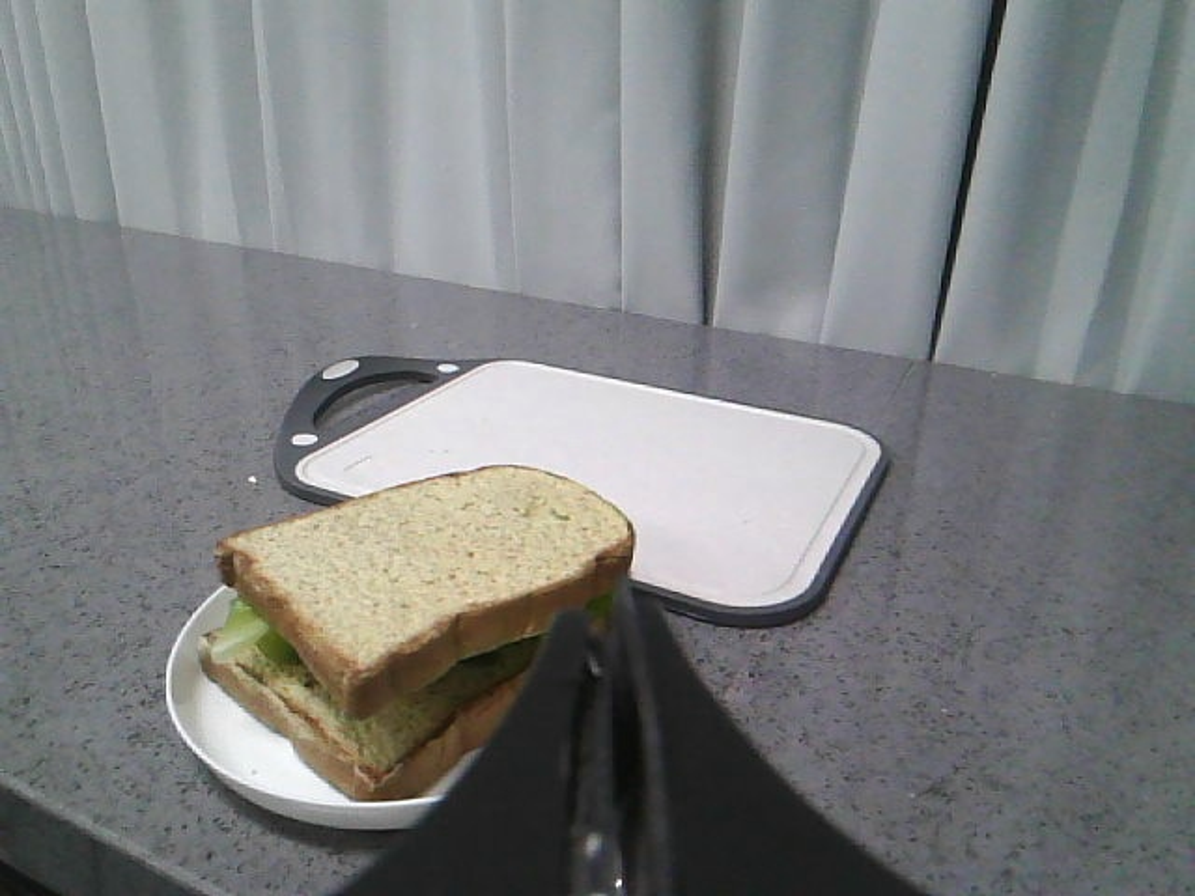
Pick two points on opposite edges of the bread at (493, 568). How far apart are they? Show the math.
Real span ≈ 13.7 cm
Endpoints: (279, 631), (632, 528)
Apparent span = √((632 - 279)² + (631 - 528)²) = 368 px
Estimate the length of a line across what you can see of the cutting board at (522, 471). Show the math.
Real span ≈ 35.3 cm
Endpoints: (282, 423), (849, 537)
Apparent span = √((849 - 282)² + (537 - 423)²) = 578 px
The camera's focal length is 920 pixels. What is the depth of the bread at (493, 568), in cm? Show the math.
Depth = focal length × real span / apparent span = 920 × 13.7 / 368 = 34.2 cm
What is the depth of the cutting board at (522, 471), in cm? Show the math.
Depth = focal length × real span / apparent span = 920 × 35.3 / 578 = 56.2 cm
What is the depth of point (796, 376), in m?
0.717
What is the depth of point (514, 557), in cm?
34.6
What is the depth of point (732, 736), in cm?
8.3
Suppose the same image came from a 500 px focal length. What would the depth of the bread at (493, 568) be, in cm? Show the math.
Depth = focal length × real span / apparent span = 500 × 13.7 / 368 = 18.6 cm
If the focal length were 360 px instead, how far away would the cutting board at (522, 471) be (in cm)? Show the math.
Depth = focal length × real span / apparent span = 360 × 35.3 / 578 = 22.0 cm
